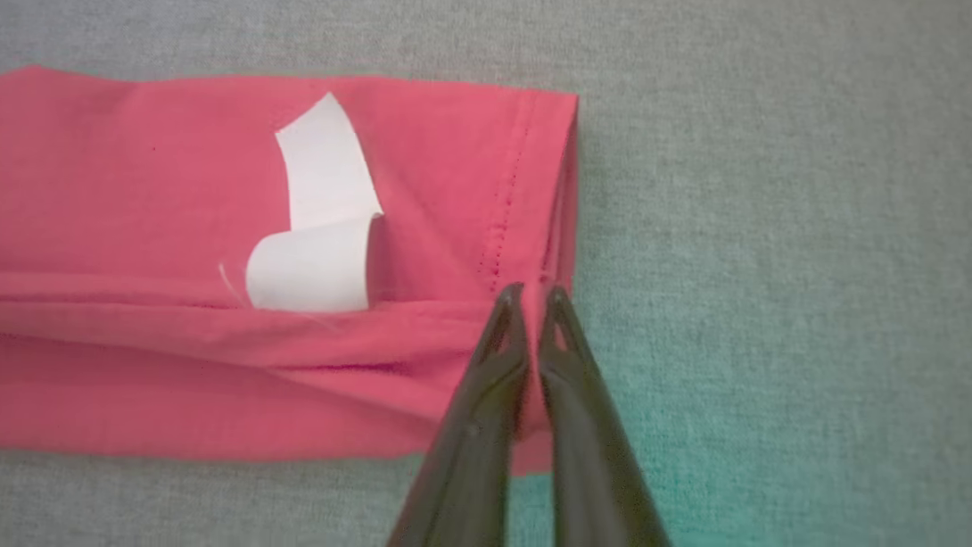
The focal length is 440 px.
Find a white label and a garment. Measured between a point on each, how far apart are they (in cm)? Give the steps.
White label: at (321, 218), depth ≈ 12.5 cm
Garment: at (135, 199), depth ≈ 13.4 cm
Offset across the image ≈ 6.4 cm
Depth offset = 13.4 − 12.5 = 0.9 cm
Total distance = √(offset across the image² + depth offset²) = √(6.4² + 0.9²) = 6.5 cm
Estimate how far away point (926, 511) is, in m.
0.111
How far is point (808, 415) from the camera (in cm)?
11.8
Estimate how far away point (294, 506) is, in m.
0.117
